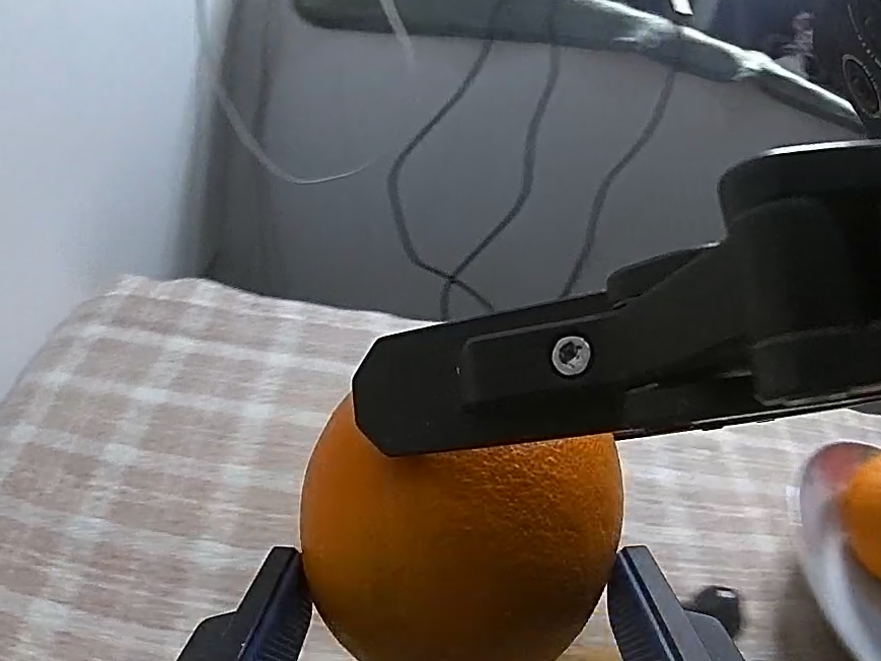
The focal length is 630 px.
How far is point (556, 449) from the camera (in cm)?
10.1
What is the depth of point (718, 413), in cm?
7.1
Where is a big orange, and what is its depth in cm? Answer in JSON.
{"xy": [458, 571], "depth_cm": 9.3}
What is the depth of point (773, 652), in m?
0.23
